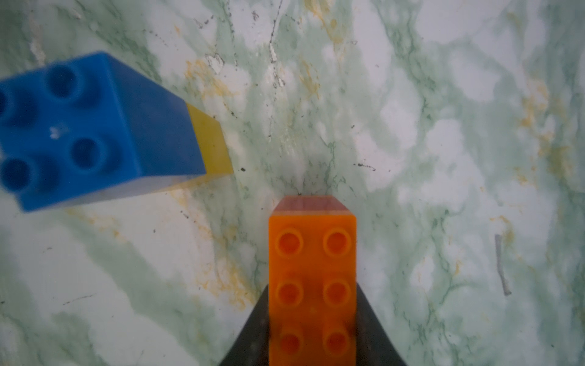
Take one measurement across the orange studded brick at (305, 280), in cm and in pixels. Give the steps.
Actual span ≈ 3.0 cm
Edges: (269, 280), (355, 280)
Apparent span = 355 - 269 = 86 px
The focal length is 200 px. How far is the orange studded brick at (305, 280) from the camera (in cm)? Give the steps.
Distance from the camera = focal length * actual span / apparent span = 200 * 3.0 / 86 = 7.0 cm
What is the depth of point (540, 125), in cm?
14.2
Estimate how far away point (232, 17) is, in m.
0.124
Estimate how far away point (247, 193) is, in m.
0.129
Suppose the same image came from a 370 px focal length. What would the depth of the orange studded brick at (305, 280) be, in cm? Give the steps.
Distance from the camera = focal length * actual span / apparent span = 370 * 3.0 / 86 = 12.9 cm
